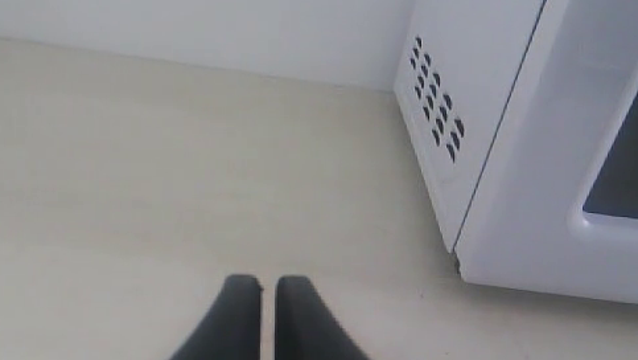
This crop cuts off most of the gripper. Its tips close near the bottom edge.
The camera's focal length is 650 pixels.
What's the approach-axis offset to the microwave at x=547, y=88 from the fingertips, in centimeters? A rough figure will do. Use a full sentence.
The microwave at x=547, y=88 lies ahead of the gripper tips, along the gripper axis, by 22 cm.
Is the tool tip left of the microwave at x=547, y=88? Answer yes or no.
Yes
